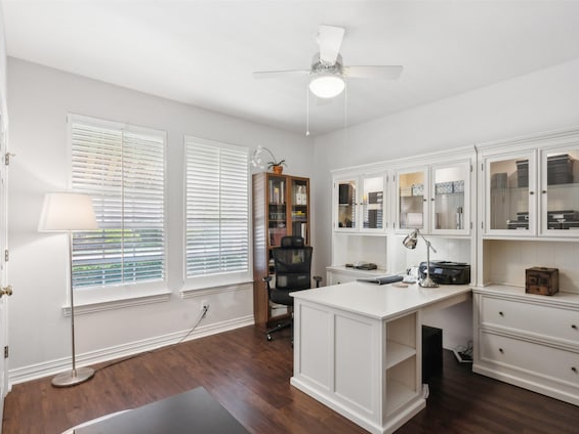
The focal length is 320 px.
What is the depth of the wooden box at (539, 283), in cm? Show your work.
Endpoints: (525, 281), (559, 281)
Actual size: about 28.9 cm
Size in pixels = 559 - 525 = 34 px
Depth = focal length * actual size / size in pixels = 320 * 28.9 / 34 = 272.0 cm
